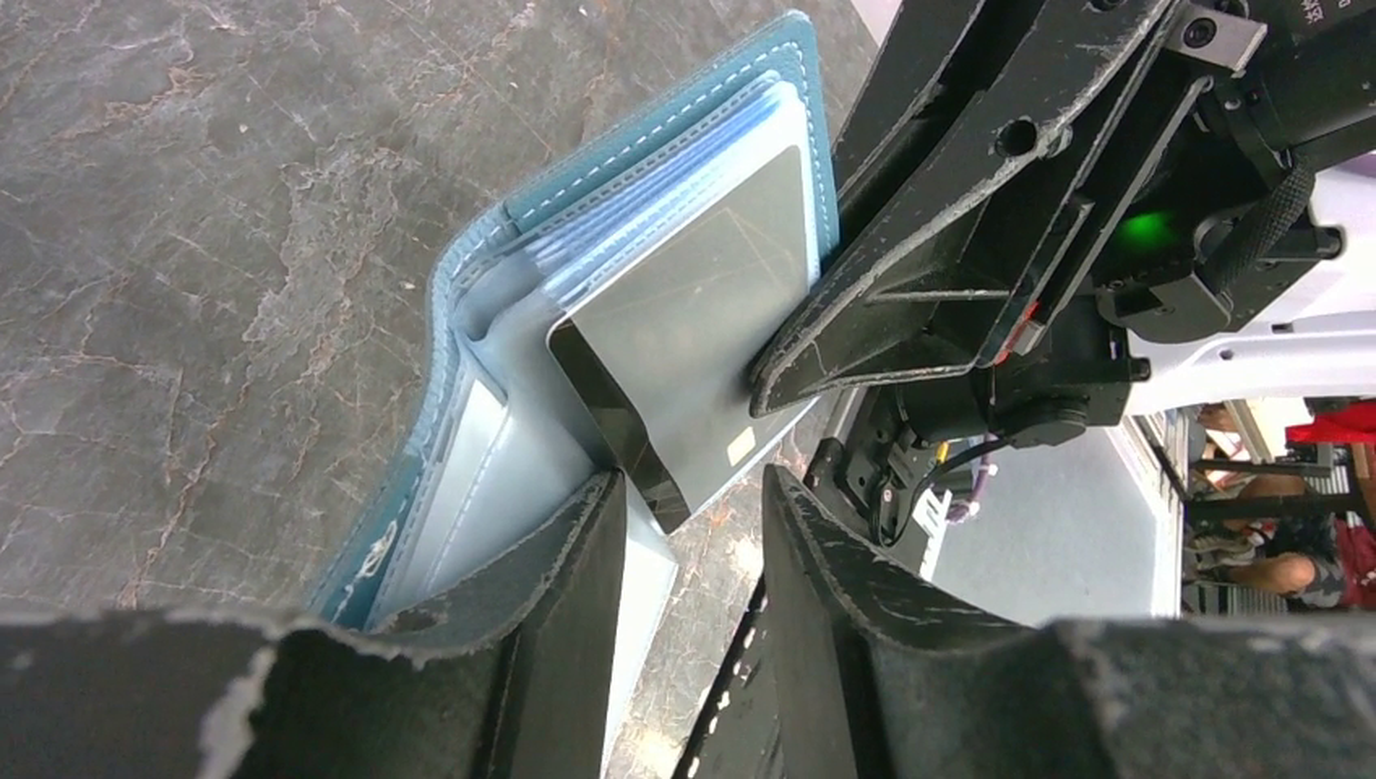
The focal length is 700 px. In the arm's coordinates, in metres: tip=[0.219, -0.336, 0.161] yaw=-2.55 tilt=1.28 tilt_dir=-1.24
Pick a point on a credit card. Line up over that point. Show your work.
Credit card: at (698, 310)
Where the gripper would land: (683, 480)
Gap right in the image: about -0.020 m, ignoring height (the point only appears right of the landing spot because of the viewpoint)
Gap up in the image: about 0.024 m
Image right, in the arm's axes = (cos(yaw), sin(yaw)) = (cos(-2.55), sin(-2.55)) = (-0.830, -0.558)
Image up, in the arm's axes = (-sin(yaw), cos(yaw)) = (0.558, -0.830)
Move = gap right * image right + gap up * image up = -0.020 * (-0.830, -0.558) + 0.024 * (0.558, -0.830) = (0.030, -0.009) m
Target = tip + move = (0.219, -0.336) + (0.030, -0.009) = (0.249, -0.345) m
Distance to move = sqrt(0.030^2 + (-0.009)^2) = 0.031 m
Lined up already (within 0.02 m)? 0.031 >= 0.02, so no
